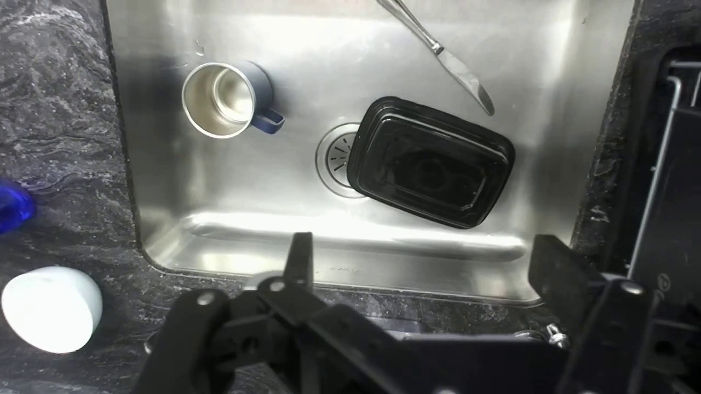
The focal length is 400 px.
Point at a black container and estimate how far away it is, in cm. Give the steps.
Position in the image: (429, 162)
Opposite edges: (356, 135), (501, 191)
Apparent size = sqrt((501 - 356)**2 + (191 - 135)**2) = 155 px
Real size ~ 21.4 cm
Distance from the camera = focal length * real size / apparent size = 400 * 21.4 / 155 = 55.2 cm
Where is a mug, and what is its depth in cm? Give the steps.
Position in the image: (227, 89)
Opposite edges: (229, 64), (235, 135)
Apparent size = sqrt((235 - 229)**2 + (135 - 64)**2) = 71 px
Real size ~ 9.6 cm
Distance from the camera = focal length * real size / apparent size = 400 * 9.6 / 71 = 54.1 cm
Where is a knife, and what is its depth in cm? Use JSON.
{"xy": [456, 67], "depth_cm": 53.0}
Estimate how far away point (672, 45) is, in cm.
34.9
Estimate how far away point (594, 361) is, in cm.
7.8
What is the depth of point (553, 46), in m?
0.506
